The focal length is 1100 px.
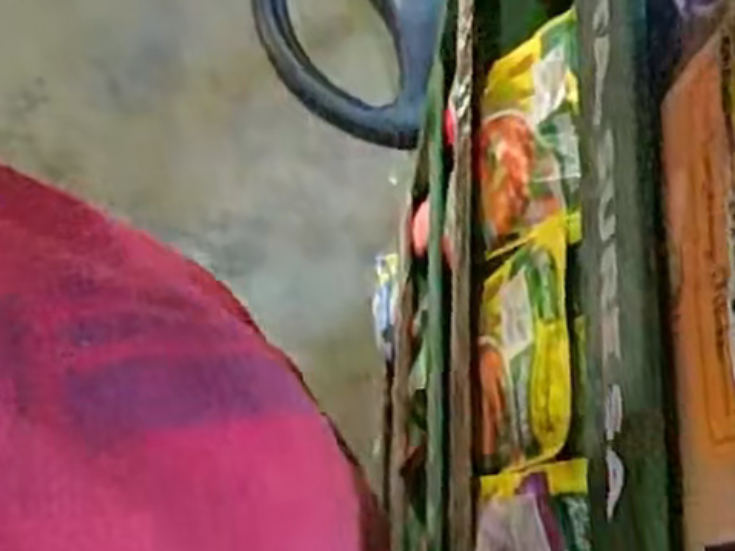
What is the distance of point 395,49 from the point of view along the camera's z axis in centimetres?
145.7

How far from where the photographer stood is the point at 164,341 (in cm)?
27.3

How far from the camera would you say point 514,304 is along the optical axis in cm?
53.2

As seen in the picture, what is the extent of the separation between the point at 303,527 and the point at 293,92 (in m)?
1.219

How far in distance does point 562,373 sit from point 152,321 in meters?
0.251

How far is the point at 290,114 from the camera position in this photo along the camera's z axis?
1.468 meters

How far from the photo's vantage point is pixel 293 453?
0.302 m

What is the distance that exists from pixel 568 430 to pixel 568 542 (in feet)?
0.155

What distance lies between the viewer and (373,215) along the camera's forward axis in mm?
1444

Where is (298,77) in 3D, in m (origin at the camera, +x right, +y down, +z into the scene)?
(-0.092, -0.260, 1.468)

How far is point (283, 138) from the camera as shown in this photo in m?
1.458

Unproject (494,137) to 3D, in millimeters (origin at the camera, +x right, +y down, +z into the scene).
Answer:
(68, -74, 596)

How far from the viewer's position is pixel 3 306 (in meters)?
0.236

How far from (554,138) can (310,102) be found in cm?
95.1

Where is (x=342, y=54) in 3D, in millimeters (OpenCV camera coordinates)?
(-33, -289, 1466)

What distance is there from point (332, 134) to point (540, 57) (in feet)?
2.967

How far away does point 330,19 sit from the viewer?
4.813 ft
